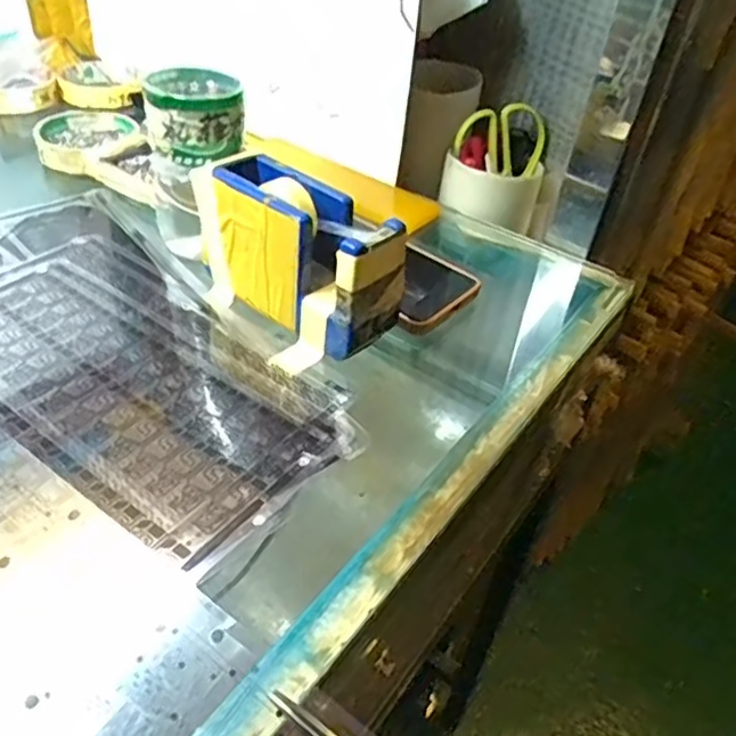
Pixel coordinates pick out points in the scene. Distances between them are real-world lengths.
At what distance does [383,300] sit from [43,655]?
24.0cm

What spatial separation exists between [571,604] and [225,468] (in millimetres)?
1037

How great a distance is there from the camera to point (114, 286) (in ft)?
1.451

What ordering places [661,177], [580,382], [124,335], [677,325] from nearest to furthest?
[124,335], [580,382], [661,177], [677,325]

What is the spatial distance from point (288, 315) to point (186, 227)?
0.102 metres

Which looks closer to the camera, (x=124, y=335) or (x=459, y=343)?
(x=124, y=335)

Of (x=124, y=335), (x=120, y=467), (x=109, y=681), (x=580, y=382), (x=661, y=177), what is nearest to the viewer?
(x=109, y=681)

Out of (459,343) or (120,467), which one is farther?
(459,343)

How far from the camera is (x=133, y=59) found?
0.713m

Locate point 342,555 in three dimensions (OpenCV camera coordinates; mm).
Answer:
(-19, 142, 512)

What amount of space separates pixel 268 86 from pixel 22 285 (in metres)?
0.313

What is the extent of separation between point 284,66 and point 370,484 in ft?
1.250

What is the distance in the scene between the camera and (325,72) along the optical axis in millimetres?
584

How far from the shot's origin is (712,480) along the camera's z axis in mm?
1242

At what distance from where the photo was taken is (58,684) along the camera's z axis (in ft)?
0.806

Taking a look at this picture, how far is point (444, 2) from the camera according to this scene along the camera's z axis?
1.704 ft

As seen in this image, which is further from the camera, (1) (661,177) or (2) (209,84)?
(1) (661,177)

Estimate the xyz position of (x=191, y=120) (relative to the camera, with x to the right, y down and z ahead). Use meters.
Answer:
(-0.107, -0.150, 0.408)

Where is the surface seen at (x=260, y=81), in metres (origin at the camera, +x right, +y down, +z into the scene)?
(-0.101, -0.268, 0.632)

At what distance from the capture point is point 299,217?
0.371 metres

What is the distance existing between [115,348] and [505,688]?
2.996 feet

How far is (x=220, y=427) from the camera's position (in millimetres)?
351

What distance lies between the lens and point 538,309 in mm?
711
